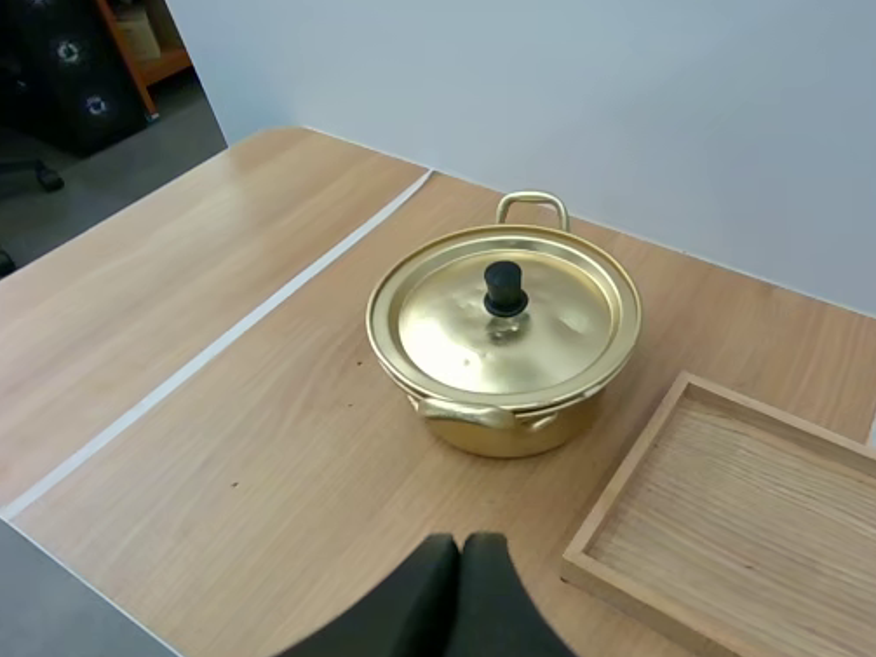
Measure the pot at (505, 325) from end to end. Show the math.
Actual size ≈ 16.5 cm
Edge pixels: (444, 238), (585, 428)
Size in pixels = sqrt((585 - 444)^2 + (428 - 238)^2) = 237 px
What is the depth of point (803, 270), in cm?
52.7
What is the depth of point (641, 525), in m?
0.39
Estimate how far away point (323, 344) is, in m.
0.51
